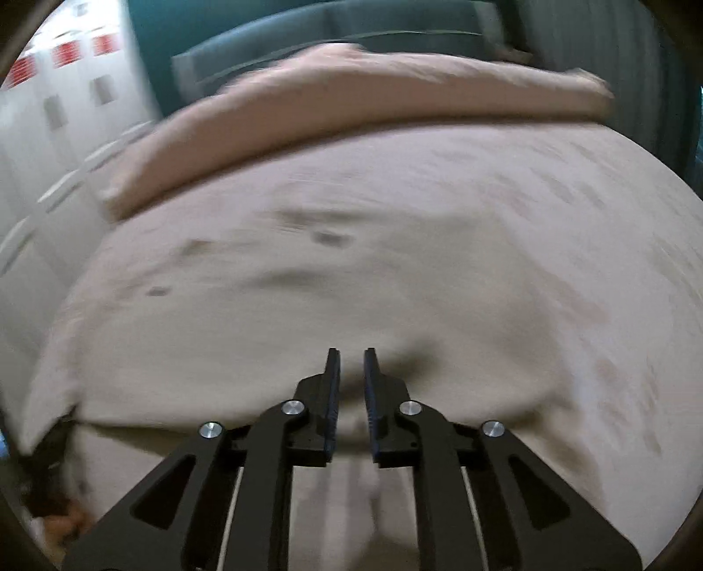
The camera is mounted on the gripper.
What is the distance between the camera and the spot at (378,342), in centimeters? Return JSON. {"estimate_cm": 17.1}
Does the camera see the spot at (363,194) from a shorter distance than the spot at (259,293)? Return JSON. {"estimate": false}
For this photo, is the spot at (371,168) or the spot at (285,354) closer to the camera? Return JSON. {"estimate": "spot at (285,354)"}
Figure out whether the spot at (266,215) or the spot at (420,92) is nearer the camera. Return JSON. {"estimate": "spot at (266,215)"}
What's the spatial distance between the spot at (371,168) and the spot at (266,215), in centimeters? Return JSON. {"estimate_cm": 16.3}
